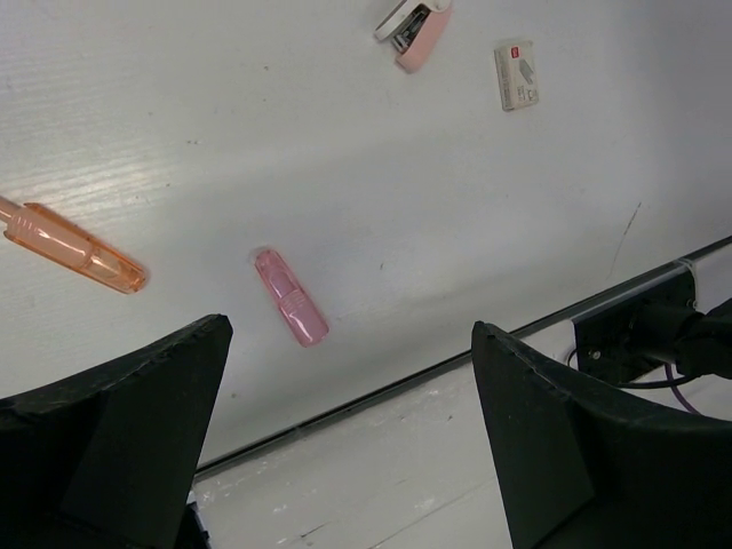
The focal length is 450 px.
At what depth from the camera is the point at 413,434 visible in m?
0.430

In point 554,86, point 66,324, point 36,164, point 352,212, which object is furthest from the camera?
point 554,86

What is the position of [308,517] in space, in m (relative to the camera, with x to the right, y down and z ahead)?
(-0.052, 0.214, 0.399)

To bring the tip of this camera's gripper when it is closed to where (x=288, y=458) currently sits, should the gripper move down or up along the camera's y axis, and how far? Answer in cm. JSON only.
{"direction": "down", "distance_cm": 13.6}

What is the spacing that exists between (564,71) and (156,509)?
1.593ft

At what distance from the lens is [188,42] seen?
305mm

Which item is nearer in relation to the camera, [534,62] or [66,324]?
[66,324]

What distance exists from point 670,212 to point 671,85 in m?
0.144

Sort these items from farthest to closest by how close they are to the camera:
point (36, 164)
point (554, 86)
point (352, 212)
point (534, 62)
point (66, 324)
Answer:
point (554, 86) → point (534, 62) → point (352, 212) → point (66, 324) → point (36, 164)

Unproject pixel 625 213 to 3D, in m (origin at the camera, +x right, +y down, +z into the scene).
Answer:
(0.292, -0.074, 0.503)

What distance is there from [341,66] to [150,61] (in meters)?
0.137

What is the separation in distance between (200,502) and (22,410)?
13.15 inches

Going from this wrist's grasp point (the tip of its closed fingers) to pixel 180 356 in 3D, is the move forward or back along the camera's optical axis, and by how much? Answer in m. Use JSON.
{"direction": "back", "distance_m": 0.036}

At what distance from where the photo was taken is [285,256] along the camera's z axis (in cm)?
35.7

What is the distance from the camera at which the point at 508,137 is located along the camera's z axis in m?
0.422

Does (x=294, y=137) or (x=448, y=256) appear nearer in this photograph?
(x=294, y=137)

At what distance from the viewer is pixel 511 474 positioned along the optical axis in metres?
0.108

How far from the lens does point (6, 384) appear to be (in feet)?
0.969

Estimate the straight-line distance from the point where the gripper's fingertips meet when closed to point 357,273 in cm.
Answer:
23.5

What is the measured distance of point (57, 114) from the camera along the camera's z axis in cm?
28.3

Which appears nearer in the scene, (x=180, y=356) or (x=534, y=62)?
(x=180, y=356)

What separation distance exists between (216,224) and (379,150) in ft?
0.474

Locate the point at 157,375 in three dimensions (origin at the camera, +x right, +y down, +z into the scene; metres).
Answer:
(-0.047, 0.022, 0.101)

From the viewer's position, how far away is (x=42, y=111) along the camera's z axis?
0.918 ft

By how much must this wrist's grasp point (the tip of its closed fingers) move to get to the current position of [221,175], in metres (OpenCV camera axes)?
(-0.100, -0.092, 0.178)

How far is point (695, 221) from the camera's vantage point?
0.557 m

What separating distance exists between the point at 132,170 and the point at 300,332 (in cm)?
16.8
